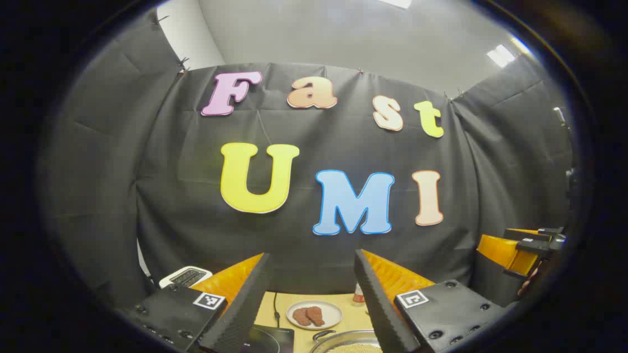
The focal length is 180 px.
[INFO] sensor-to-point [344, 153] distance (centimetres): 74
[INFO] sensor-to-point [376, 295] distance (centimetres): 7
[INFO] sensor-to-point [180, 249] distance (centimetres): 64
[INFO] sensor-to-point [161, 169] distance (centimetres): 67
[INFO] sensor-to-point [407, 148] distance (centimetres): 77
